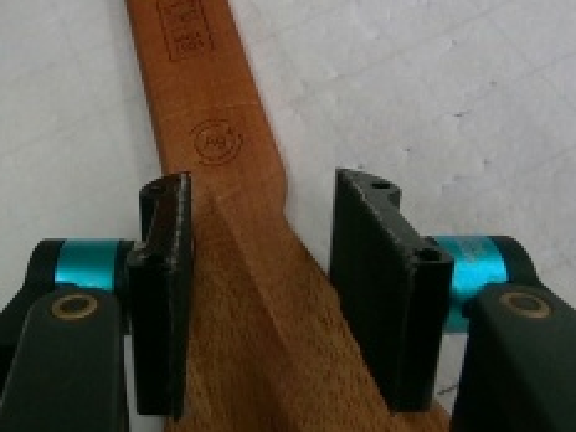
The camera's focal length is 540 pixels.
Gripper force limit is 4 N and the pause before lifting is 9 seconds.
Q: Compared to the wooden spatula @ x=229, y=209, how much farther from the lens is pixel x=527, y=127?
A: Just about 1.1 in.
Q: Estimate depth: pixel x=433, y=150.
A: It's roughly 4.9 in from the lens.
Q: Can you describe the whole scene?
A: A flat wooden utensil with dark stamped markings on its handle lies on a whitish surface with faint lines and small marks. Two black gripper fingers with shiny turquoise parts reach in from the left and right edges, open on either side of the wood.
Q: Depth of pixel x=423, y=95 from the viewer?
A: 5.1 in from the camera.
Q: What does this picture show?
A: A close-up view of a brown wooden utensil lying on a pale surface, with a pair of black gripper jaws open around it.
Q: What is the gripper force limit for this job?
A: 4 N
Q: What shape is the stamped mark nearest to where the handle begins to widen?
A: It is a round, circular stamp with small letters in the middle.
